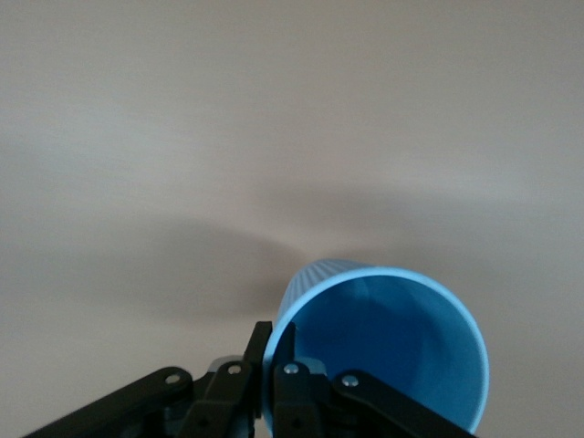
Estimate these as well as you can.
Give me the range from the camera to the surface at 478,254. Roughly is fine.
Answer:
29 centimeters
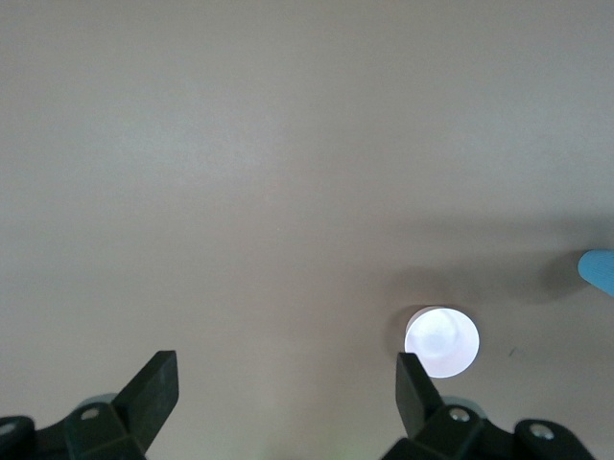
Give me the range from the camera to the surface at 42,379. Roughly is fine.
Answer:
67 centimeters
